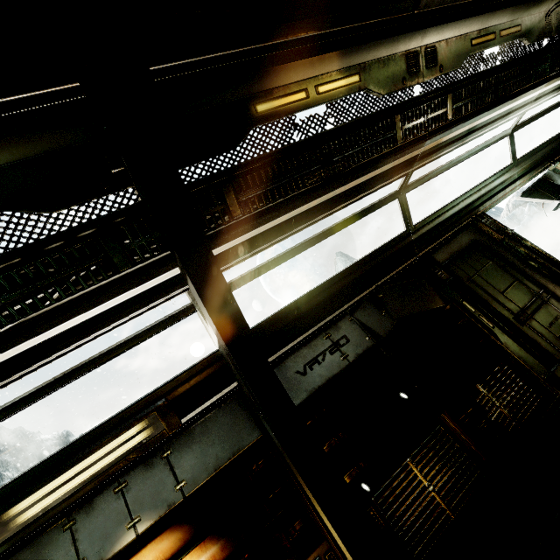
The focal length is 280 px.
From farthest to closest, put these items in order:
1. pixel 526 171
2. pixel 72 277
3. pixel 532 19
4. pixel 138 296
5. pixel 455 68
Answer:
pixel 526 171
pixel 532 19
pixel 455 68
pixel 138 296
pixel 72 277

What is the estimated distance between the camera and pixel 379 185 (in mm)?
4035

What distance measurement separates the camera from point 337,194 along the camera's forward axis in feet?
11.5

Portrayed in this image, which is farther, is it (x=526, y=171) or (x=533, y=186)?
(x=533, y=186)

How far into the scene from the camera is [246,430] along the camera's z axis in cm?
347

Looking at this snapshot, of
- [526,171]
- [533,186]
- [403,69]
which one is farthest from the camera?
[533,186]

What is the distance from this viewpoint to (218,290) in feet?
8.09

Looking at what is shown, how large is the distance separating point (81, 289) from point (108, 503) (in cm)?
247

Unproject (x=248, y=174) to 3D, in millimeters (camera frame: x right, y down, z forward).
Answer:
(-303, -1028, 2730)

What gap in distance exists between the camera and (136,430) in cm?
314

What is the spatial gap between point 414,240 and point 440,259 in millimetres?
653

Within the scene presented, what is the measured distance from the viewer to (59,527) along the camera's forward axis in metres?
2.91

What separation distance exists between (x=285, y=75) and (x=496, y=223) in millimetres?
5156

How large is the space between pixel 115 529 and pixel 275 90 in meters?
4.73

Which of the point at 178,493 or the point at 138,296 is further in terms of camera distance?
the point at 178,493

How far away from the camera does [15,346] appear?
86.4 inches

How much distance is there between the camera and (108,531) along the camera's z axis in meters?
2.91

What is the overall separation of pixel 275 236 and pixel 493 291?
4081 millimetres

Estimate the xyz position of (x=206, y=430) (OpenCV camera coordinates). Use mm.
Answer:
(-899, 1857, 3445)

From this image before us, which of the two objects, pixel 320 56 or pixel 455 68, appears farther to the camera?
pixel 455 68

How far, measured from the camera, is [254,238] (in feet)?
10.2

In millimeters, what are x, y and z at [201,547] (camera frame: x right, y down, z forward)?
(-831, 2838, 2973)

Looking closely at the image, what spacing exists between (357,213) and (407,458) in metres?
3.33
